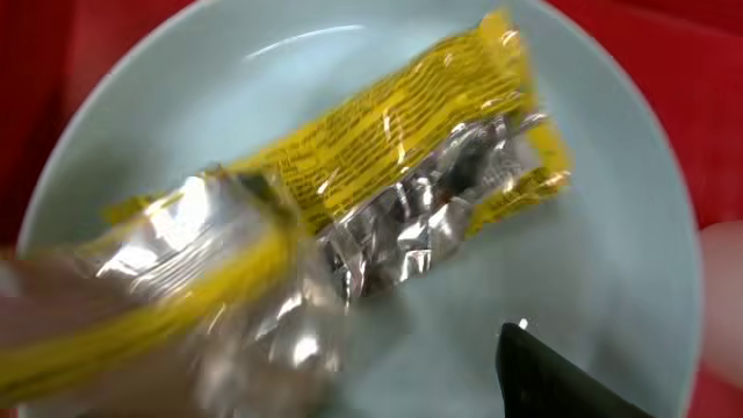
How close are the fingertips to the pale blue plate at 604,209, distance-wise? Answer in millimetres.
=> 94 mm
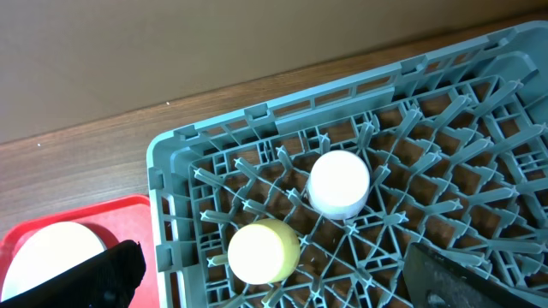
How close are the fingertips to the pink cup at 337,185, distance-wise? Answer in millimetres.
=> 191 mm
